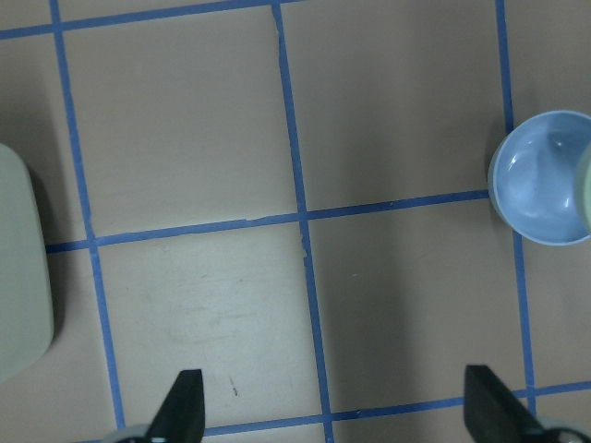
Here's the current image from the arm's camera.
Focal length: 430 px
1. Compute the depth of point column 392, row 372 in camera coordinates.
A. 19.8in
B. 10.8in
A
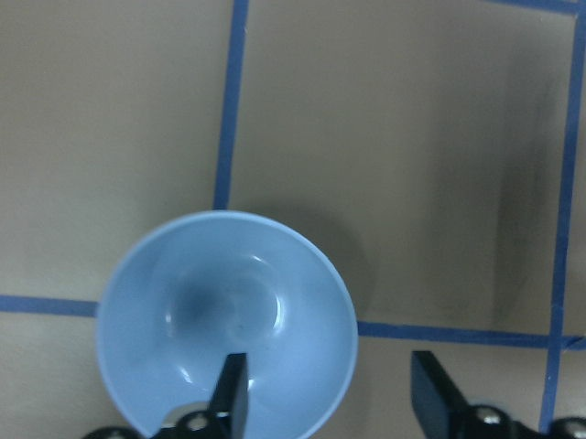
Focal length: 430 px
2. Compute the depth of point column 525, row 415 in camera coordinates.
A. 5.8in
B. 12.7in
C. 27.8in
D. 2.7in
B
